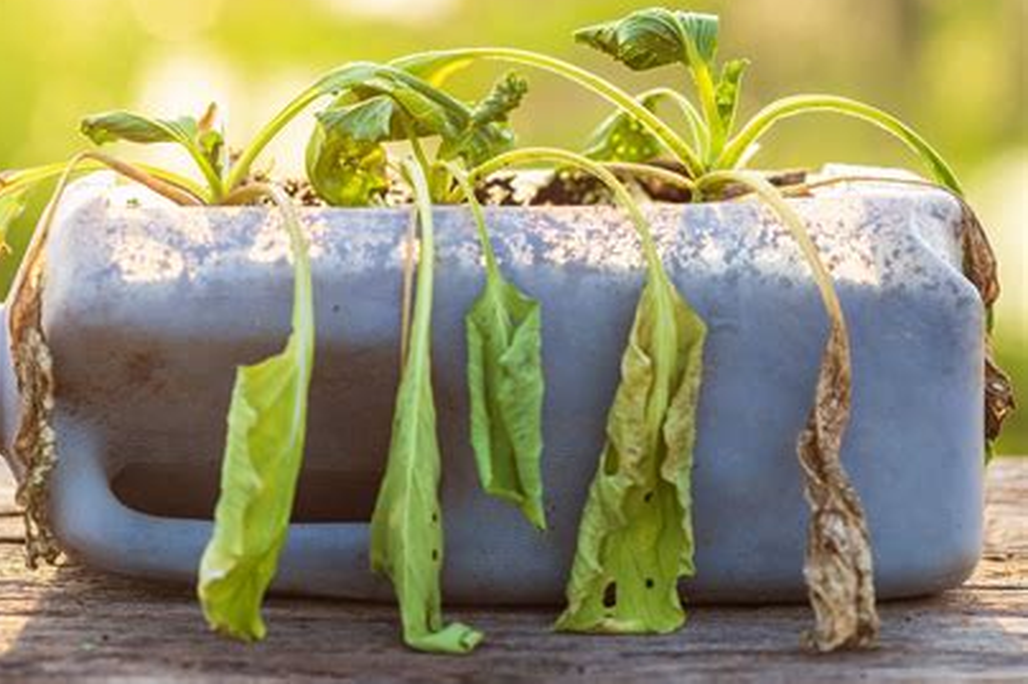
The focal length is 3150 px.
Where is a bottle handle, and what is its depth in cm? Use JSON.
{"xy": [189, 537], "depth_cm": 71.5}
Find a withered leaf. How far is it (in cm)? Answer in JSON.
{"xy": [835, 514], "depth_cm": 67.8}
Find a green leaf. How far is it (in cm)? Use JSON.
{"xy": [418, 476], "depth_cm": 67.1}
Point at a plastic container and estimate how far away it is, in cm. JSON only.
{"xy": [589, 280], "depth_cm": 70.3}
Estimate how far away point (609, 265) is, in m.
0.705
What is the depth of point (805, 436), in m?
0.687
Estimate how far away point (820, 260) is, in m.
0.699
